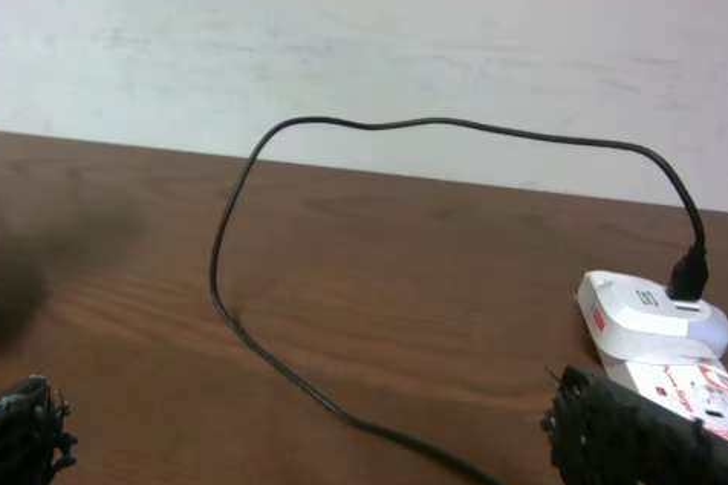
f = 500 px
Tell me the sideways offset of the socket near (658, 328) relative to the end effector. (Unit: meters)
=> Right 0.215 m.
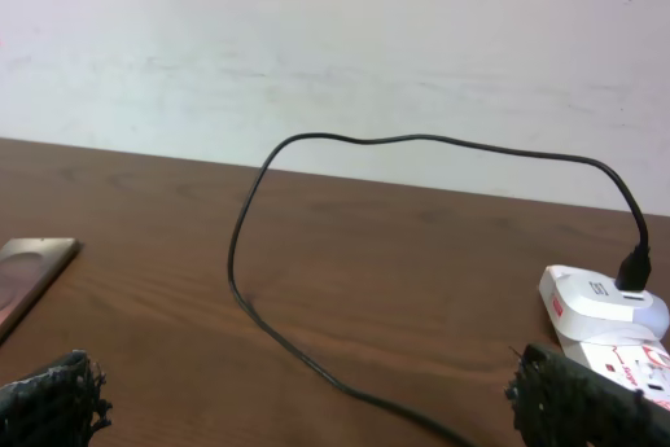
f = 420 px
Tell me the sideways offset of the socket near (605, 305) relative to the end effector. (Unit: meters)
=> Right 0.216 m.
